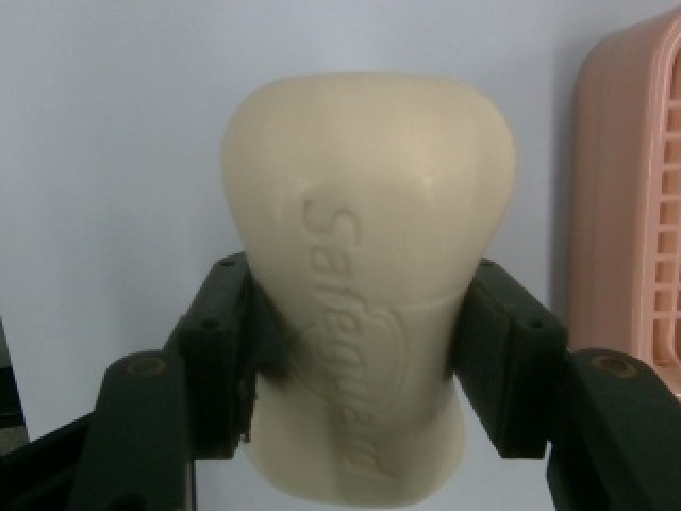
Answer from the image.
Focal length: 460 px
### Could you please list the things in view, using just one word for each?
Soap, gripper, basket, table

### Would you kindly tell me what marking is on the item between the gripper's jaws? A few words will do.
Embossed "Safeguard" lettering

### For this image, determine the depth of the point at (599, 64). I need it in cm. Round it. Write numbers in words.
sixteen centimetres

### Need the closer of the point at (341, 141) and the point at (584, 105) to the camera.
the point at (341, 141)

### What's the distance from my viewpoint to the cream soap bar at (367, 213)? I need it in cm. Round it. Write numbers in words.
seven centimetres

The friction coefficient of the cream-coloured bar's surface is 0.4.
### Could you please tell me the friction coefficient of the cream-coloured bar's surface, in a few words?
A friction coefficient of 0.4

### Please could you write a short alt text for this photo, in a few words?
Gripper holding a cream bar of soap

